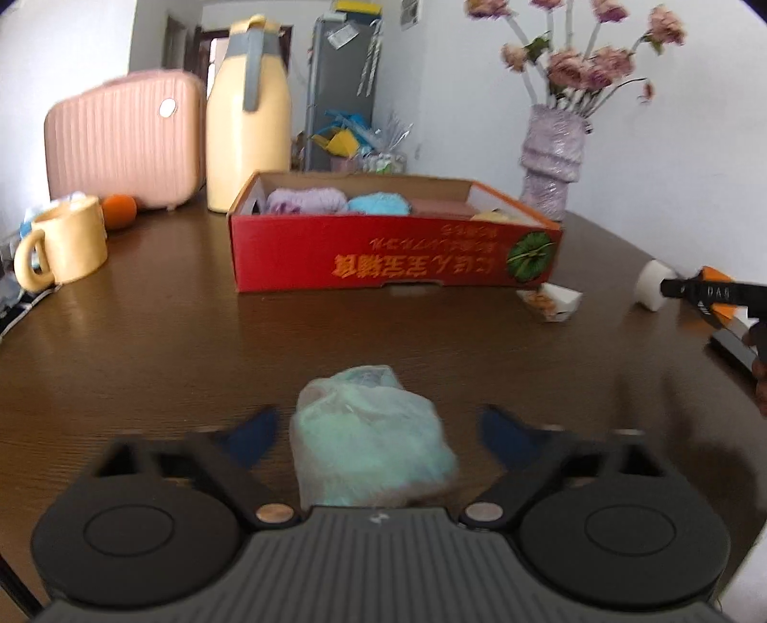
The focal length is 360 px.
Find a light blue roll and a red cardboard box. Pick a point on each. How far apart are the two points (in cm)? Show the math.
Light blue roll: pixel (379, 204), depth ≈ 44.9 cm
Red cardboard box: pixel (393, 249), depth ≈ 30.5 cm
Difference across the image ≈ 9.0 cm
Depth difference = 44.9 - 30.5 = 14.4 cm
Distance = √(difference across the image² + depth difference²) = √(9.0² + 14.4²) = 17.0 cm
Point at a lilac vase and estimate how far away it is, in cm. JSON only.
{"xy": [554, 154], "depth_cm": 60.0}
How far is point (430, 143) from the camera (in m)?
1.739
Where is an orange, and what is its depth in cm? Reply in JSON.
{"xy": [119, 210], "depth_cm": 40.8}
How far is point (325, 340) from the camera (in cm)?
25.4
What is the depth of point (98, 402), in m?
0.170
